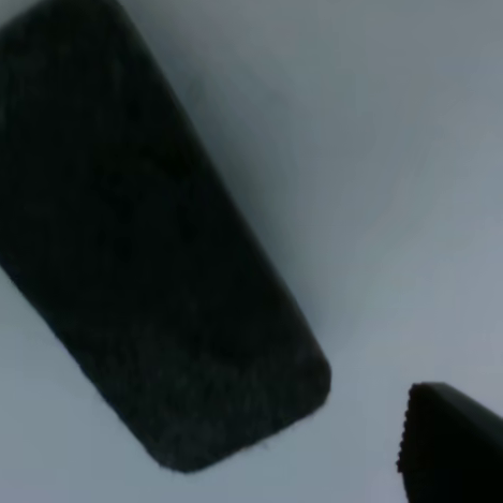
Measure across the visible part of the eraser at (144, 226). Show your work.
Actual size ~ 5.0 cm
Edge pixels: (30, 302), (220, 178)
Size in pixels = sqrt((220 - 30)**2 + (302 - 178)**2) = 227 px
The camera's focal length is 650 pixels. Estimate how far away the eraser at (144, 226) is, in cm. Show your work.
Depth = focal length * actual size / size in pixels = 650 * 5.0 / 227 = 14.3 cm
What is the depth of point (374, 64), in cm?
15.0
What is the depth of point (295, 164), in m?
0.159
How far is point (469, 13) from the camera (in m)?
0.147
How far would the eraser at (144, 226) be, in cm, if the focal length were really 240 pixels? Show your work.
Depth = focal length * actual size / size in pixels = 240 * 5.0 / 227 = 5.3 cm
